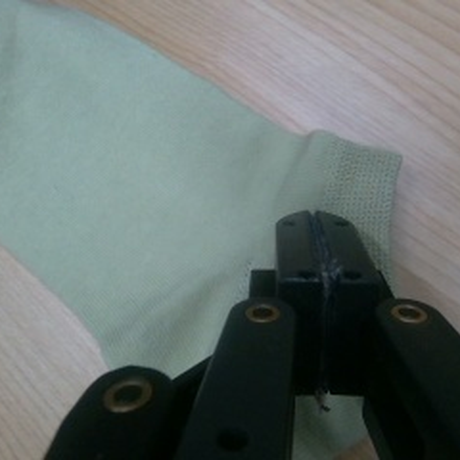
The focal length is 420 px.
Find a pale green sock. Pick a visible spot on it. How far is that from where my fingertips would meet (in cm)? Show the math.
Where the fingertips would meet: pixel (302, 254), depth ≈ 11.2 cm
Pale green sock: pixel (127, 177), depth ≈ 10.9 cm
Ahead = object depth − fingertip depth = 10.9 − 11.2 = -0.3 cm
Right of the fingertips ≈ -4.6 cm
Down from the fingertips ≈ -2.0 cm
Distance = √(ahead² + right² + down²) = √((-0.3)² + (-4.6)² + (-2.0)²) = 5.0 cm
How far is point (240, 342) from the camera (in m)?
0.06
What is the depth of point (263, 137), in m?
0.13
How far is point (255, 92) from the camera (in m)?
0.13
